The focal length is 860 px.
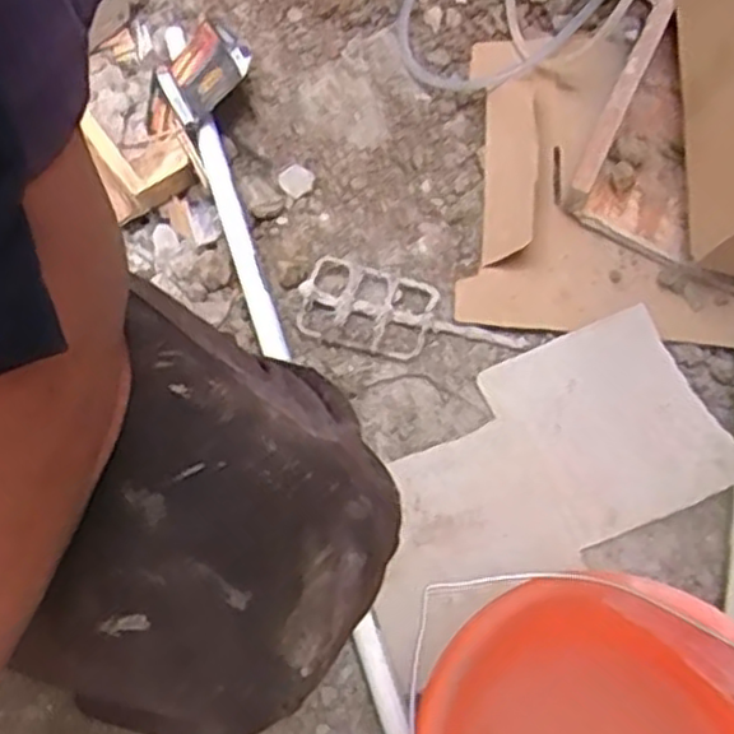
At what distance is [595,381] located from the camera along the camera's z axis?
28.36 inches

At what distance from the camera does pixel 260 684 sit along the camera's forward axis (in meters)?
0.266

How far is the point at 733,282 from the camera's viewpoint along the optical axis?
0.756 m

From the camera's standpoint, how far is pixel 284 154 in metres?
0.868

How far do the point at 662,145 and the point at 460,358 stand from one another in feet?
0.916

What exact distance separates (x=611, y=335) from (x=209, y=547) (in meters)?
0.556

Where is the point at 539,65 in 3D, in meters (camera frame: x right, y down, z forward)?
(0.165, -0.288, 0.866)

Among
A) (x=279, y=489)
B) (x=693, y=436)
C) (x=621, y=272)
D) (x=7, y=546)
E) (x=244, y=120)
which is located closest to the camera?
(x=7, y=546)

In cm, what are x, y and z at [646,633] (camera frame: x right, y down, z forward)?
(17.3, 16.6, 53.1)

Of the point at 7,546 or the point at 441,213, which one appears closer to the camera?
the point at 7,546

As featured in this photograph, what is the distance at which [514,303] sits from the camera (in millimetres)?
749

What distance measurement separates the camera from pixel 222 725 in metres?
0.281

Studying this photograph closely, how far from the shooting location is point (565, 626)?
53.0 cm

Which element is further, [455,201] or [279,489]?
[455,201]

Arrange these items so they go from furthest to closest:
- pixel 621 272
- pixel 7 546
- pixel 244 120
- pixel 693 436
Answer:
pixel 244 120 > pixel 621 272 > pixel 693 436 > pixel 7 546

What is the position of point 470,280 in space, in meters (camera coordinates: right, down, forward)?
(0.091, -0.074, 0.777)

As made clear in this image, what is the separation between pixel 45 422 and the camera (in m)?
0.226

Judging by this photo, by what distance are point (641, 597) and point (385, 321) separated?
35.5cm

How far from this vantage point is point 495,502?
26.91 inches

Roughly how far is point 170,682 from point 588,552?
0.467 meters

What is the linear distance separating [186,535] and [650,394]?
1.762ft

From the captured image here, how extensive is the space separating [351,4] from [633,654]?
0.694m

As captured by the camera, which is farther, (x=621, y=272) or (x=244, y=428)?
(x=621, y=272)
